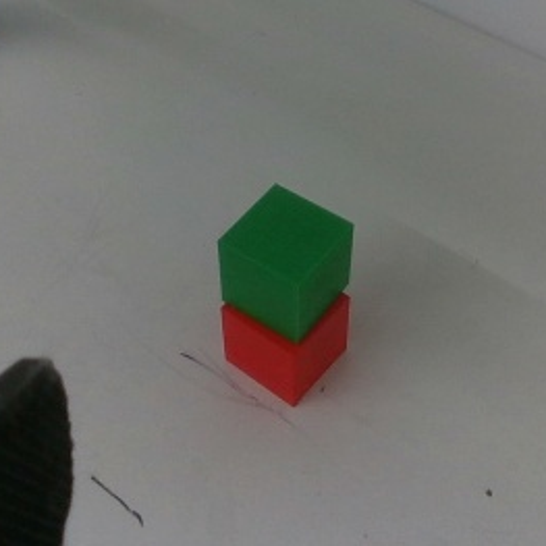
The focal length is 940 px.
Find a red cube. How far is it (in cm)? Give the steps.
Location: (285, 366)
Opposite edges: (229, 358), (345, 347)
Size in the image = √((345 - 229)² + (358 - 347)²) = 117 px
True size ≈ 6.5 cm
Depth = focal length · true size / size in the image = 940 · 6.5 / 117 = 52.2 cm
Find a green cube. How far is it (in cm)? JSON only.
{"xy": [285, 248], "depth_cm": 45.2}
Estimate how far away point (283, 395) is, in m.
0.514
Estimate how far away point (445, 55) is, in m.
0.736
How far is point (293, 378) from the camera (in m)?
0.495
